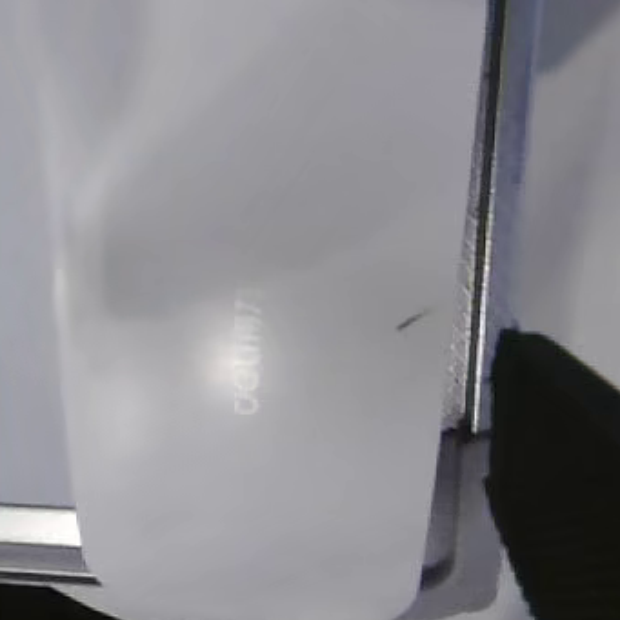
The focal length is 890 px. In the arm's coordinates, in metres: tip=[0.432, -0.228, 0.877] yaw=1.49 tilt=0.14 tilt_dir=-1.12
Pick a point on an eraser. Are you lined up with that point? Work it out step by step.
Eraser: at (262, 168)
Spot straight below the gripper: (240, 330)
Gap right in the image ≈ 0.003 m
Gap up in the image ≈ 0.025 m
Image right, in the arm's axes = (cos(yaw), sin(yaw)) = (cos(1.49), sin(1.49)) = (0.081, 0.997)
Image up, in the arm's axes = (-sin(yaw), cos(yaw)) = (-0.997, 0.081)
Move = gap right × image right + gap up × image up = 0.003 × (0.081, 0.997) + 0.025 × (-0.997, 0.081) = (-0.025, 0.005) m
Goal = tip + move = (0.432, -0.228) + (-0.025, 0.005) = (0.407, -0.223) m
Length of the move = √((-0.025)² + 0.005²) = 0.025 m
Lined up (within 0.02 m)? 0.025 ≥ 0.02, so no
